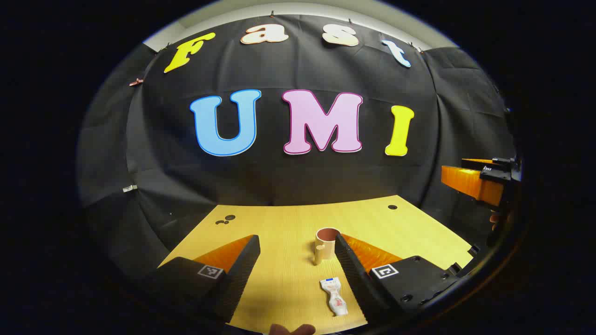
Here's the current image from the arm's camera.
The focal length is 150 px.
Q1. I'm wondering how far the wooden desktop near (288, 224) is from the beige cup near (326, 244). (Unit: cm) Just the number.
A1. 27.1

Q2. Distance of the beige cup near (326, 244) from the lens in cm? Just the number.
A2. 36.2

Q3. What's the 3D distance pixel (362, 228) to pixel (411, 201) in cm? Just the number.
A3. 60.9

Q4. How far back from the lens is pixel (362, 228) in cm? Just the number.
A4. 52.5

